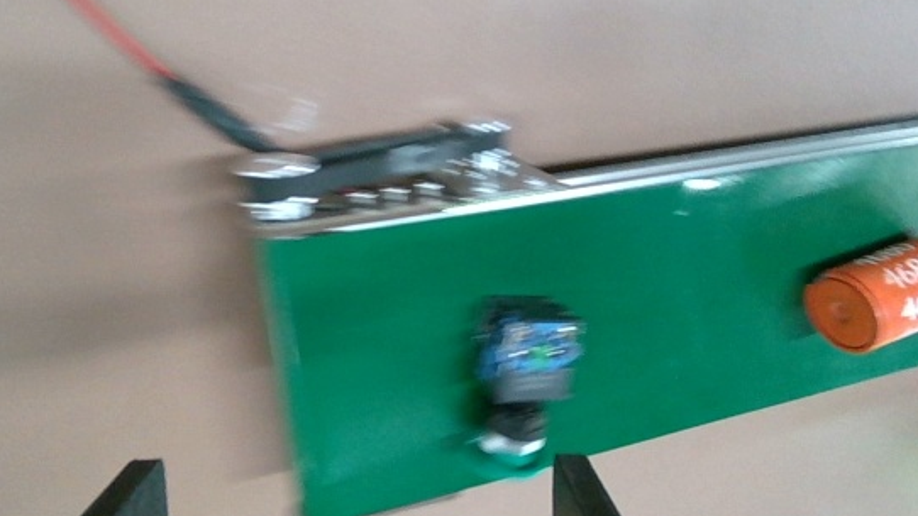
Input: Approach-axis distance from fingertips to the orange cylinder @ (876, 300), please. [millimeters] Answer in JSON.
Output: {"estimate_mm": 161}
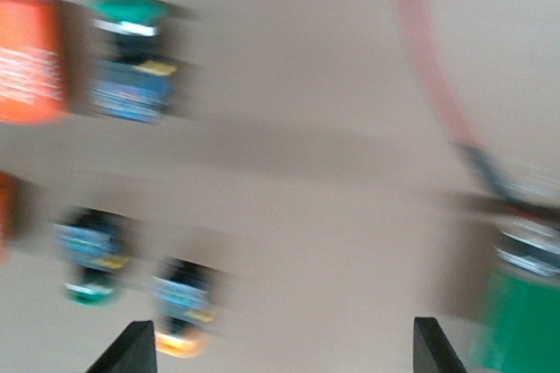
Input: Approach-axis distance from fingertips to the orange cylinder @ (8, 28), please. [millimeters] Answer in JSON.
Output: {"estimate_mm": 125}
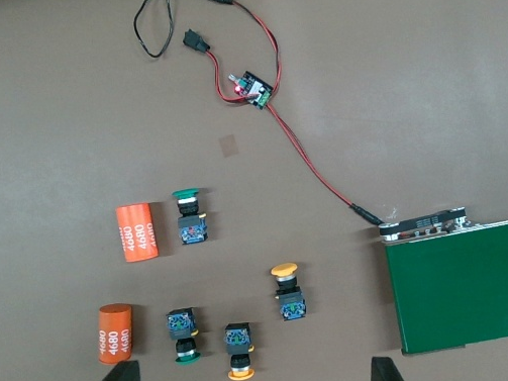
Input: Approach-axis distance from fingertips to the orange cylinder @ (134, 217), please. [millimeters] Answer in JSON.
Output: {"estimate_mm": 396}
